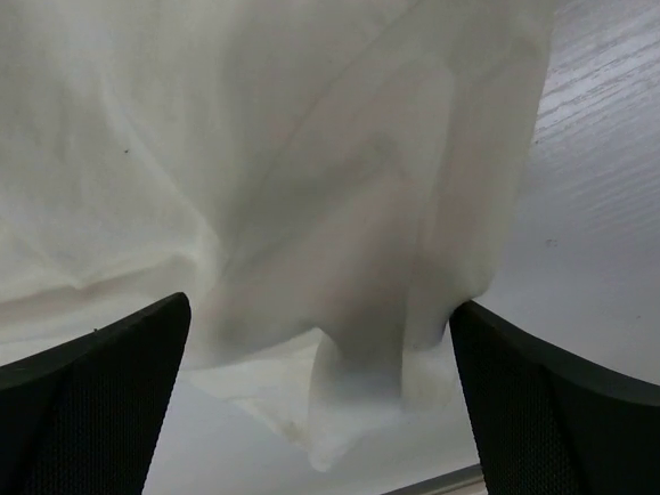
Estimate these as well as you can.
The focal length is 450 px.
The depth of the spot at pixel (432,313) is 16.5 cm.
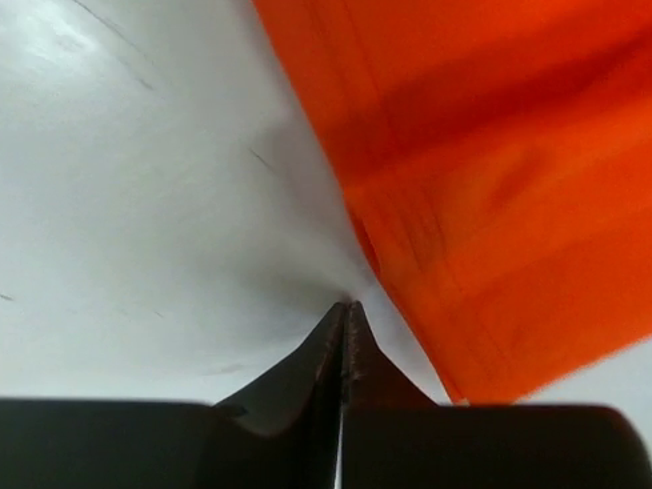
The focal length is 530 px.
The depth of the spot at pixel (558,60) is 11.4 cm.
